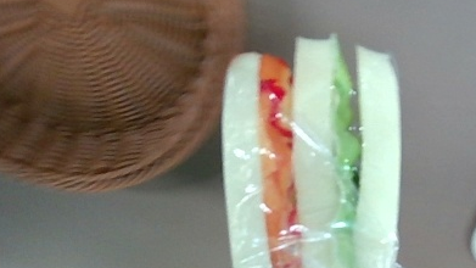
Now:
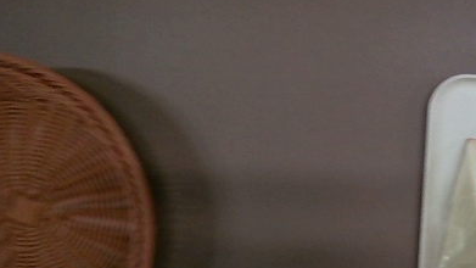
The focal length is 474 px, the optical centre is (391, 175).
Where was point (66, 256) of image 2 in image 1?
[109, 68]
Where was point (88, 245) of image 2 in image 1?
[139, 63]
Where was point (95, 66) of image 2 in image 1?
out of view
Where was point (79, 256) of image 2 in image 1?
[126, 72]
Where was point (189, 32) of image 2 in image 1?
out of view
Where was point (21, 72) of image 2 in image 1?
out of view
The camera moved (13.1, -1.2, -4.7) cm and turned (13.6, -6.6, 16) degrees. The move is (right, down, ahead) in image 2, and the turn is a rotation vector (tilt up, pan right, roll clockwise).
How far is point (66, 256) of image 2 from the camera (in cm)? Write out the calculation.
In image 1: (109, 68)
Lens distortion: small
Corrected for the turn = (109, 68) rotated by (-13.6, 6.6, -16) degrees = (177, 253)
Shift in x = 177 - 66 = 111 px
Pixels from centre = 177 - 391 = -214 px
Depth = (focal length * move right - pixels from centre * move ahead) / shift = (474 * 13.1 - (-214) * (-4.7)) / 111 = (6209.4 - 1005.8) / 111 = 5203.6 / 111 = 46.9 cm
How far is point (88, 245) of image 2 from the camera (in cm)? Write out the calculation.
In image 1: (139, 63)
Lens distortion: small
Corrected for the turn = (139, 63) rotated by (-13.6, 6.6, -16) degrees = (203, 240)
Shift in x = 203 - 88 = 115 px
Pixels from centre = 203 - 391 = -188 px
Depth = (focal length * move right - pixels from centre * move ahead) / shift = (474 * 13.1 - (-188) * (-4.7)) / 115 = (6209.4 - 883.6) / 115 = 5325.8 / 115 = 46.3 cm
